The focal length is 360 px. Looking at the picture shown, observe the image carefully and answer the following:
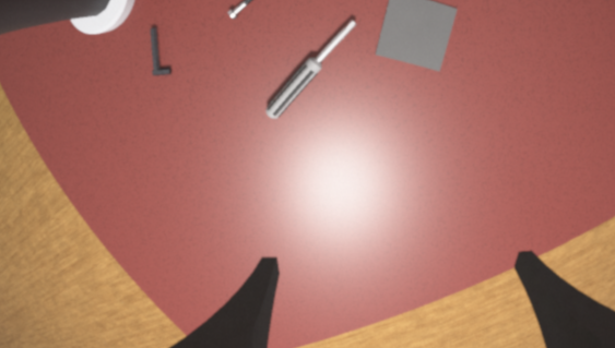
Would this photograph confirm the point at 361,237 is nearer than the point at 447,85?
No

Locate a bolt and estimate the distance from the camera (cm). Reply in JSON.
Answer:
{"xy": [244, 4], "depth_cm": 32.6}

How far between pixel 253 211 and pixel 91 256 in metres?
1.459

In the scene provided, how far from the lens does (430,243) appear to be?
436 millimetres

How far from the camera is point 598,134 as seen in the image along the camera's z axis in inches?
13.89

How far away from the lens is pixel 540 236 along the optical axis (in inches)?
16.59

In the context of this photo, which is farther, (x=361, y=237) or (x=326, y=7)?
(x=361, y=237)

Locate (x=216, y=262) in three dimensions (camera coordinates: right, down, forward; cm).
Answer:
(-12.5, 11.8, 47.2)

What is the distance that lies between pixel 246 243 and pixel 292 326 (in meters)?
0.164

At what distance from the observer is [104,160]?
0.419 m

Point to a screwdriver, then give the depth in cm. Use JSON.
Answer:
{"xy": [303, 76], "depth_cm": 34.5}

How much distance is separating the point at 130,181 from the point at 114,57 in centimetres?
15.6

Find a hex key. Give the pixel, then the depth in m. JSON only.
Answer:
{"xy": [155, 56], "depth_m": 0.354}

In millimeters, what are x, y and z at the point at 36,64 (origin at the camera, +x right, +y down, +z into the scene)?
(-356, -144, 368)

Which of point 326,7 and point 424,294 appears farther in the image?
point 424,294

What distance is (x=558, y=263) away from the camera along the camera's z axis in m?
1.321

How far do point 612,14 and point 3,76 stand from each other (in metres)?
0.790

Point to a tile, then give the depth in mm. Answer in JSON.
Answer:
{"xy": [415, 31], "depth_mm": 329}

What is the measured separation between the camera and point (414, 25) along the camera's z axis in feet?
1.074

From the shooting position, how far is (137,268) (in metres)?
0.491

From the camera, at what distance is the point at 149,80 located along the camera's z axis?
372 mm
